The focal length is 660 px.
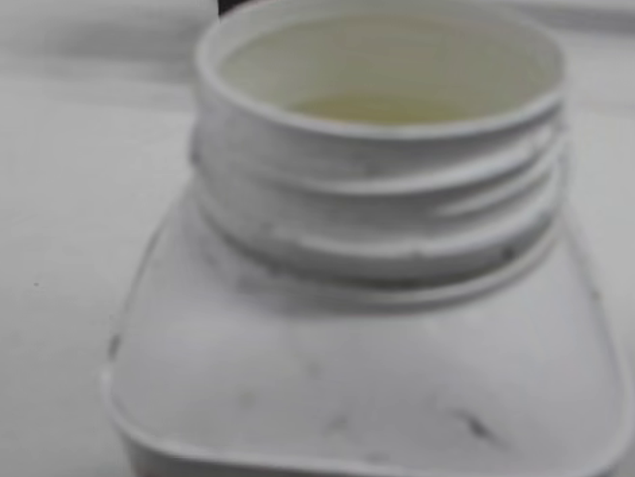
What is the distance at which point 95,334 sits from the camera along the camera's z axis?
0.160m

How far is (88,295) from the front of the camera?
16.9 centimetres

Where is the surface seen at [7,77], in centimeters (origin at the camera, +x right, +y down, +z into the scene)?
(-10.5, -5.5, 23.4)

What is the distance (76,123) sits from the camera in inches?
8.75

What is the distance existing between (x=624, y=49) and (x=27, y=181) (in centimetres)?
31.8

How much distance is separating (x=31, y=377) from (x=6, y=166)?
0.078 m

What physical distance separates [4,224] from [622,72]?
0.990ft

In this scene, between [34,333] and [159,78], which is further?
[159,78]

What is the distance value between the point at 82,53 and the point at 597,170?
0.204 m

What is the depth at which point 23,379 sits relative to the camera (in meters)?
0.148

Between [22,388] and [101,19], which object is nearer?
[22,388]

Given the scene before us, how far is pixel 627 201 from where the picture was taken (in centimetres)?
24.8

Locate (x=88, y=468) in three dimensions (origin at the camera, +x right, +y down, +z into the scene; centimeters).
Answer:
(-4.6, 4.6, 13.5)

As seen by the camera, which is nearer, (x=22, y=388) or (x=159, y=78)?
(x=22, y=388)

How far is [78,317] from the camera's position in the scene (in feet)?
0.535

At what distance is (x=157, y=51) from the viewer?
0.874 feet

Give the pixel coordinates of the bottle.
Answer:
(375, 352)

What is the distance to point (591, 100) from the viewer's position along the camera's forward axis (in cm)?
30.8
